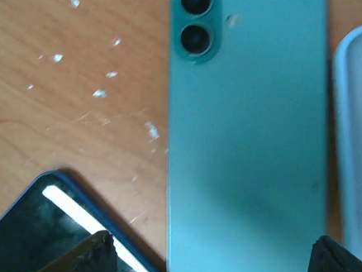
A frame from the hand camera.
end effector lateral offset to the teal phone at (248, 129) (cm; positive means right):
1.5
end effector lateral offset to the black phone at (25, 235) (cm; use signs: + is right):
-9.5
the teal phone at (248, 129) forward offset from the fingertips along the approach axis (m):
0.064
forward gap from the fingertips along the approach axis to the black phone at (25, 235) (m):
0.048
